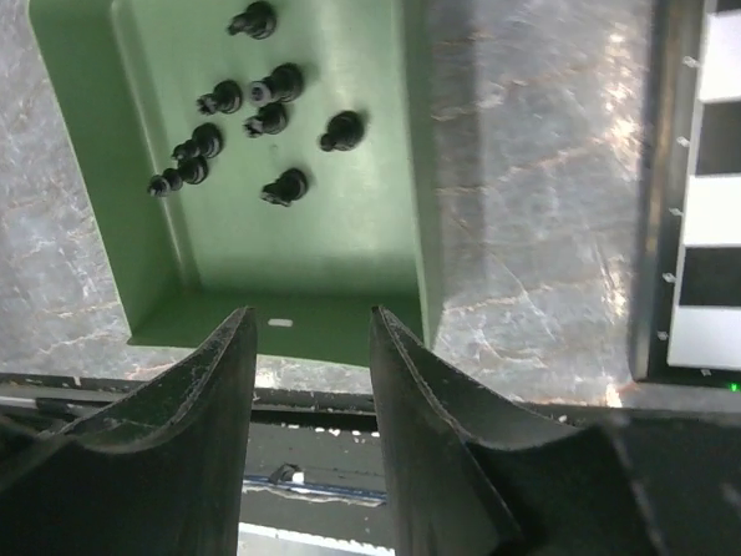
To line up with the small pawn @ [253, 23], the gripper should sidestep left.
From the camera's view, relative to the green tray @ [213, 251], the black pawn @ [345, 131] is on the right.
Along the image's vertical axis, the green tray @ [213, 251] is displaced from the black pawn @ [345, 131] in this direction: down.
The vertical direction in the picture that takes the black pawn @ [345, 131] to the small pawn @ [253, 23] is up.
